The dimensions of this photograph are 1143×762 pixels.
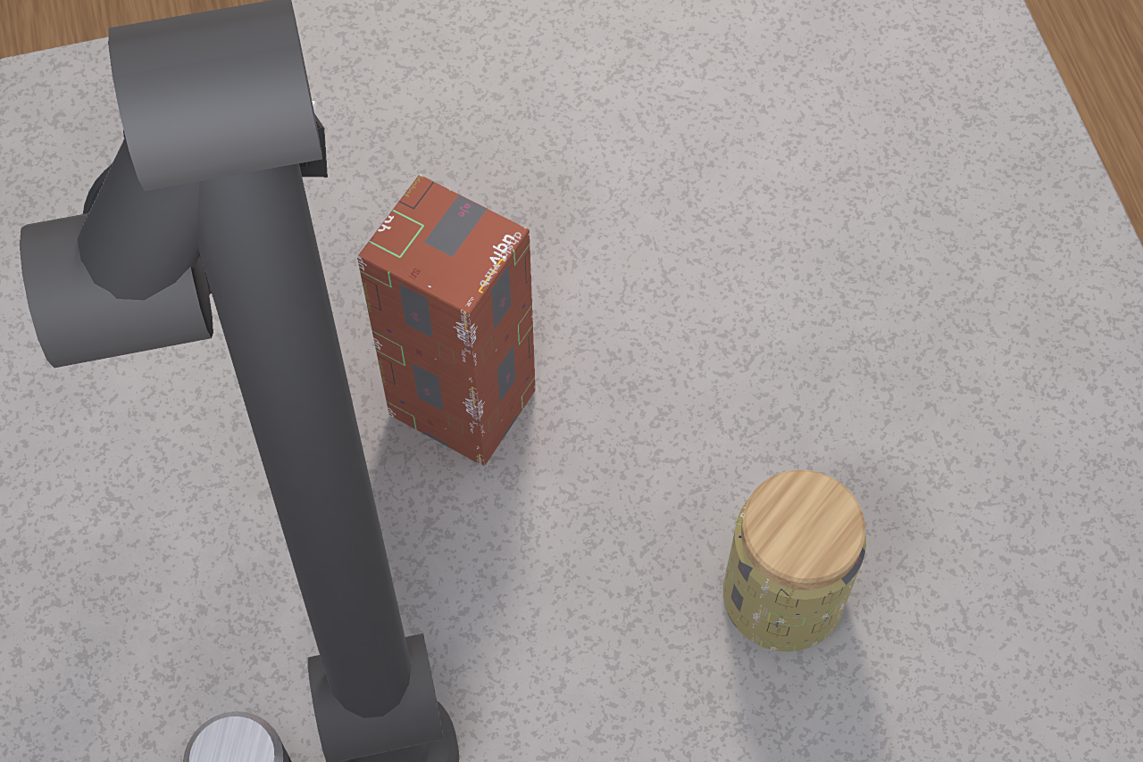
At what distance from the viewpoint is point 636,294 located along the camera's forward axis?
1.232 metres

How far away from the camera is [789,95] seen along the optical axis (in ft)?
4.294

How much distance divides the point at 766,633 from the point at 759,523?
0.094 m

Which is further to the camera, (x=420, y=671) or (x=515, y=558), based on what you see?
(x=515, y=558)

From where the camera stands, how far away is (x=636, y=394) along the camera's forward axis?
119.6 centimetres

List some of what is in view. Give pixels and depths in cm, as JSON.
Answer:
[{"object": "box", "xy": [451, 318], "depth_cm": 100.8}]

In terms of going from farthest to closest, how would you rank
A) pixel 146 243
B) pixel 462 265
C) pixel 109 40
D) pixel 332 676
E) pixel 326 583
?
pixel 462 265 → pixel 332 676 → pixel 326 583 → pixel 146 243 → pixel 109 40

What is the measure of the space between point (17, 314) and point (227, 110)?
26.39 inches

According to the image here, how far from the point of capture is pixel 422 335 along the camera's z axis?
1050mm

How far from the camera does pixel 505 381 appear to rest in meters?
1.121

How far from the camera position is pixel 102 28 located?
2.453m

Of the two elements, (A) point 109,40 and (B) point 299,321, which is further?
(B) point 299,321

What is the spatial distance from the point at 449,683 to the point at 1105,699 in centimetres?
40.3

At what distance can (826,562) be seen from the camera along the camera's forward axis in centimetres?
101.5

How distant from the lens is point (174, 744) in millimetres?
1086

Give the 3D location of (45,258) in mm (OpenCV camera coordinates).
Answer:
(-203, -47, 693)

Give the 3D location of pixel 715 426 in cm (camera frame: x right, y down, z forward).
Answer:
(9.5, 3.0, 118.5)

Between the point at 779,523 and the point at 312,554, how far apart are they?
1.026ft
